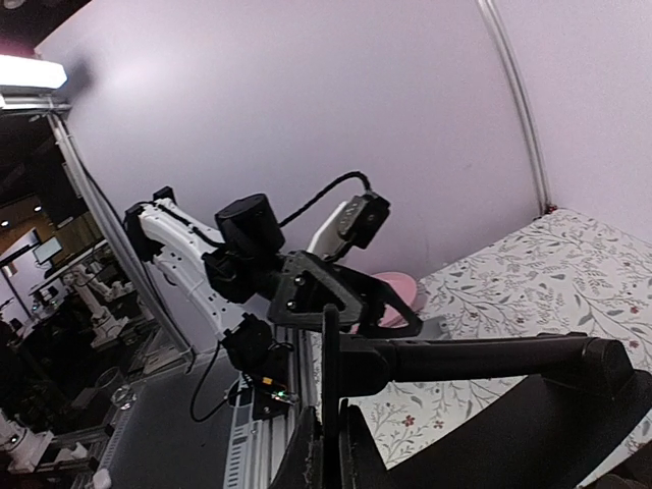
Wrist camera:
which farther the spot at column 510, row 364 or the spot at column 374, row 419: the spot at column 374, row 419
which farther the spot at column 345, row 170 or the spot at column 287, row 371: the spot at column 345, row 170
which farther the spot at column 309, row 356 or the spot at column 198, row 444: the spot at column 309, row 356
